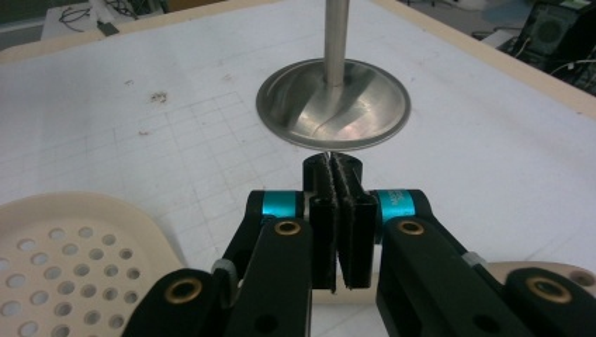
> I want to know how far the spot at (x=373, y=296) is from the camera. In cm, please. Digits only.
17.1
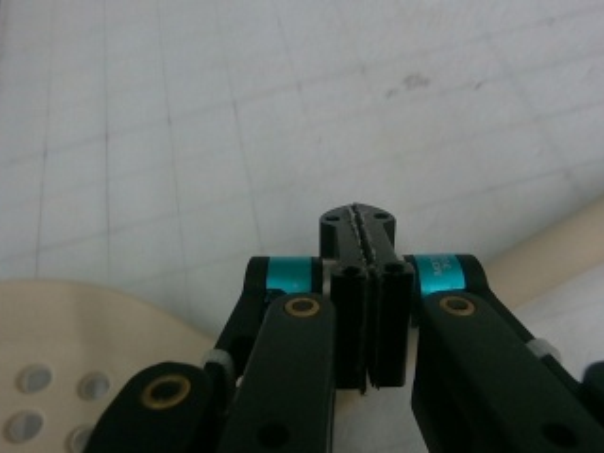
> I want to know how far the spot at (x=48, y=150) is from the camera. In cm, please. Digits only.
15.0
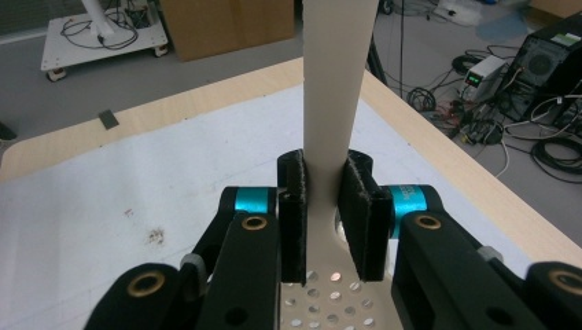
> I want to know how far the spot at (x=22, y=88) is from the camera. In cm, please. Digits only.
162.6
